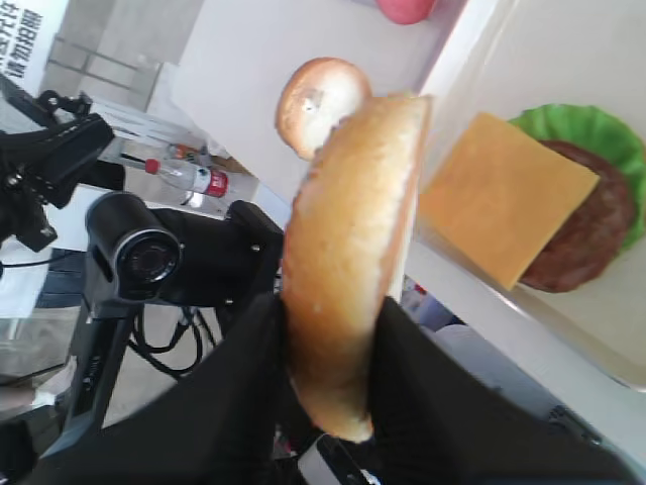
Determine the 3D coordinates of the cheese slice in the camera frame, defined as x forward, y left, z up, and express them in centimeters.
(31.8, -11.4, 2.2)
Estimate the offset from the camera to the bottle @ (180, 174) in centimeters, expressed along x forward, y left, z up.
(116.7, 34.5, 12.4)
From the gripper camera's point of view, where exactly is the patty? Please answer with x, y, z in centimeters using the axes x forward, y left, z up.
(28.9, -15.3, -0.9)
